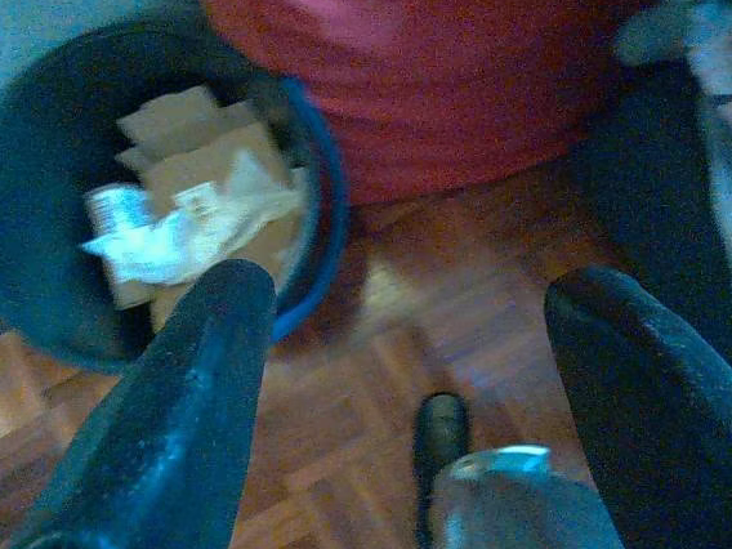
The point at (138, 219) — depth?
1. 19.5 centimetres
2. 31.9 centimetres
3. 52.1 centimetres
3

Calculate the distance from the point at (517, 382) to the point at (464, 446).
1. 10.5 centimetres
2. 1.1 centimetres
3. 2.4 centimetres
4. 5.0 centimetres
1

Say the depth of the point at (438, 433).
1. 31.0 centimetres
2. 59.7 centimetres
3. 16.1 centimetres
2

Which is at a greater distance from the camera, the point at (498, 245) or the point at (99, 295)?
1. the point at (99, 295)
2. the point at (498, 245)
2

How far do you reckon the point at (498, 245) is from the point at (99, 295)?
1. 45.3 centimetres
2. 66.3 centimetres
1

